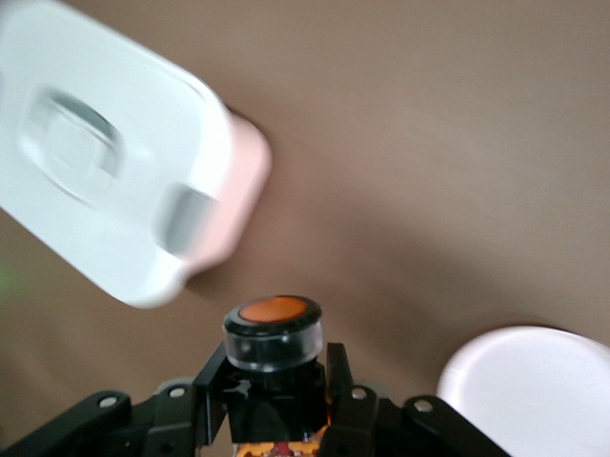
which of the spot at pixel (565, 442) and the spot at pixel (485, 441) does the camera see from farther away

The spot at pixel (565, 442)

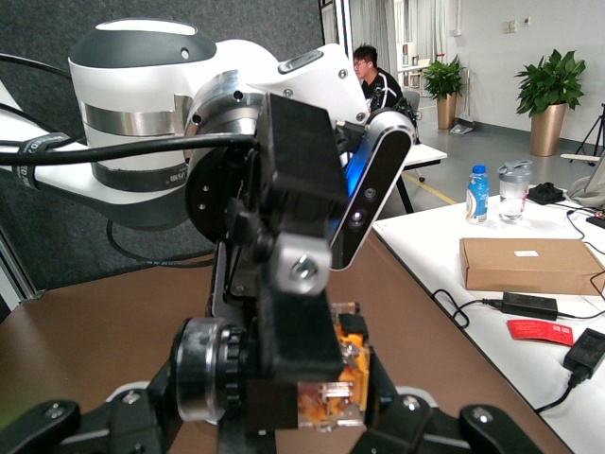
which of the spot at pixel (2, 334) and the spot at pixel (413, 357) does the camera see from farther away

The spot at pixel (2, 334)

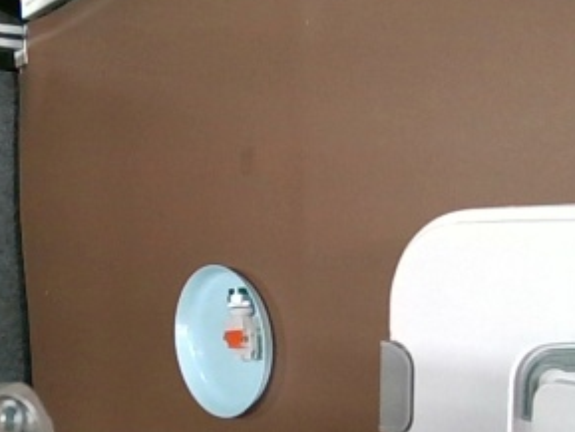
which of the spot at pixel (540, 383) and the spot at pixel (88, 34) does the camera see from farther away

The spot at pixel (88, 34)

